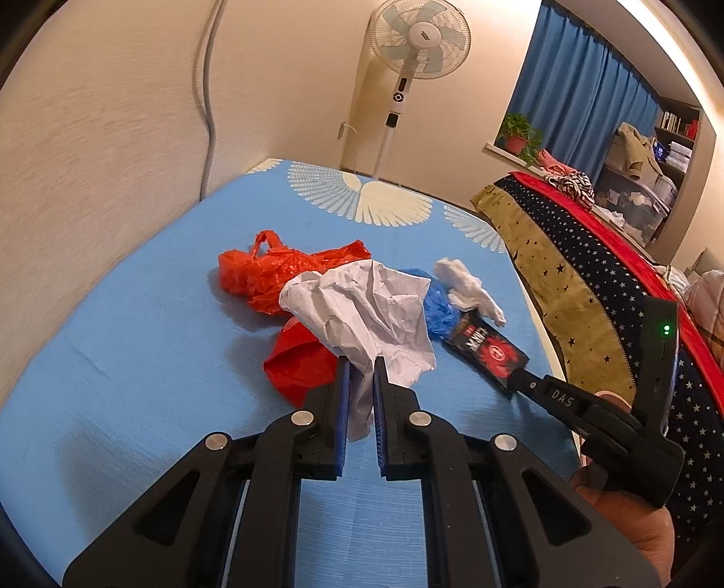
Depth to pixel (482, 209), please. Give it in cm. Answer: 108 cm from the camera.
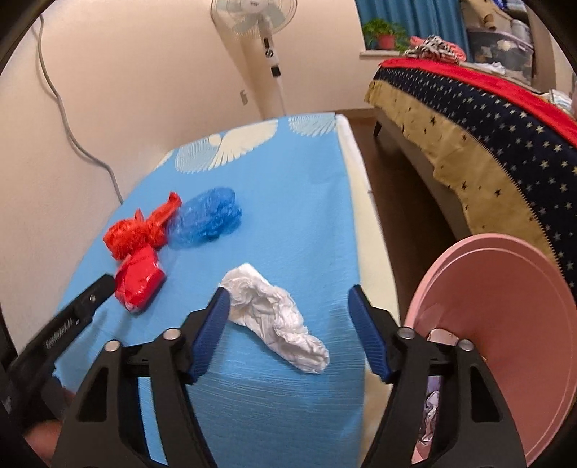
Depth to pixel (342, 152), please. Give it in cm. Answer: 29 cm from the camera.
